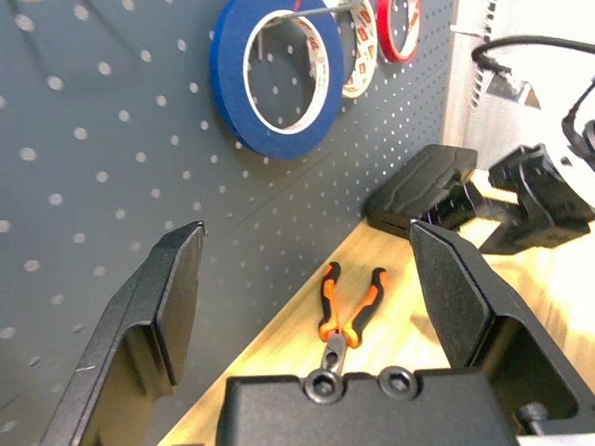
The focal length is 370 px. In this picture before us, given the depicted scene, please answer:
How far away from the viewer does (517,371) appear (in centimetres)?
8.0

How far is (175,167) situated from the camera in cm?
22.7

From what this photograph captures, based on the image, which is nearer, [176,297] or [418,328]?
[176,297]

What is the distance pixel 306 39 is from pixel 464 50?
2.312 feet

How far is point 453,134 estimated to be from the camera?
0.936 m

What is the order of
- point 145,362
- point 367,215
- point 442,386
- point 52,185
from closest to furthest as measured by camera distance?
point 442,386
point 145,362
point 52,185
point 367,215

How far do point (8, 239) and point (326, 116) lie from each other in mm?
224

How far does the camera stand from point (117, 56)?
0.599 feet

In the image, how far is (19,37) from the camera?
0.494 ft

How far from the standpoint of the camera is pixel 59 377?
0.200m

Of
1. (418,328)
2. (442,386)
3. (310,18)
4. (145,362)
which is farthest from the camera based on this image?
(418,328)

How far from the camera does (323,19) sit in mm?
263

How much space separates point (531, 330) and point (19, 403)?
0.759 ft

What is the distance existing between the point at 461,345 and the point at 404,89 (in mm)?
446

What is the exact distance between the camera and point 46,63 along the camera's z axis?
0.160m

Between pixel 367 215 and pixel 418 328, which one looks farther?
pixel 367 215

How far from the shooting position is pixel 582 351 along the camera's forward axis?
319 mm

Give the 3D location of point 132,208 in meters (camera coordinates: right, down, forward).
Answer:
(-0.095, -0.009, 0.210)

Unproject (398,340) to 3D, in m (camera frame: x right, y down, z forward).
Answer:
(0.096, 0.110, 0.346)

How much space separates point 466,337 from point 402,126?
449mm

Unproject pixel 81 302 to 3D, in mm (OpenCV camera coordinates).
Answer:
(-118, 43, 199)

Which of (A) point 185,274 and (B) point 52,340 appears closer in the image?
(A) point 185,274

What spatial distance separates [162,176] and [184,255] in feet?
0.435
